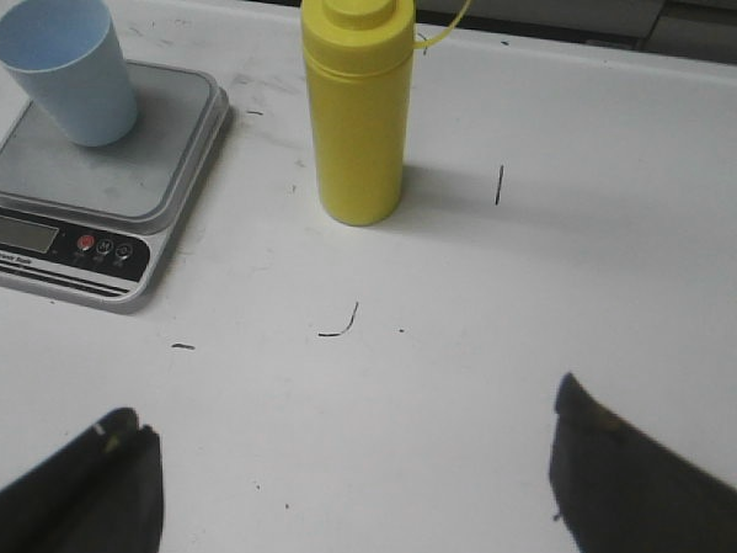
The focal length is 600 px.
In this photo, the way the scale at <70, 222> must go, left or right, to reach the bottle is right.
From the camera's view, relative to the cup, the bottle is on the right.
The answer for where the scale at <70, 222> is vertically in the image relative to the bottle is down.
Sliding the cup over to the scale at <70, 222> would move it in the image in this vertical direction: down.
